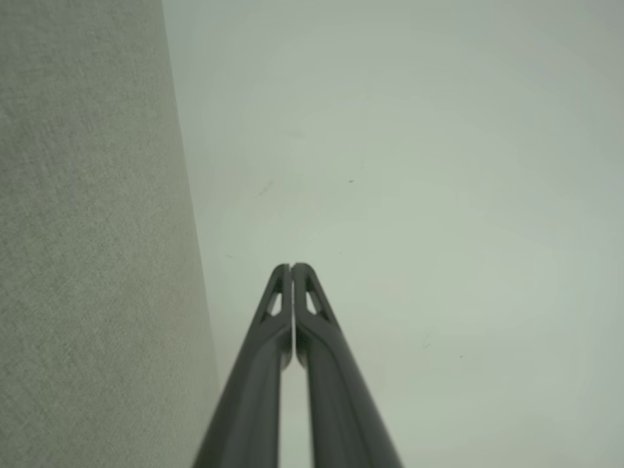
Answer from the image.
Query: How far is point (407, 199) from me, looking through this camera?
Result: 0.609 metres
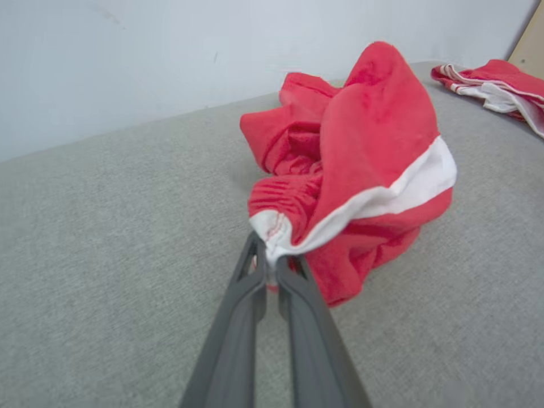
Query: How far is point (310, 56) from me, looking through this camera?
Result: 0.594 metres
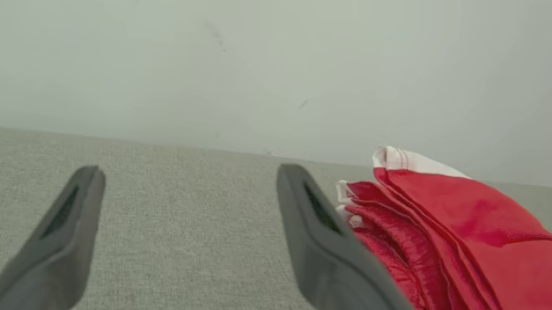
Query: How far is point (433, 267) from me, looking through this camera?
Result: 0.271 metres
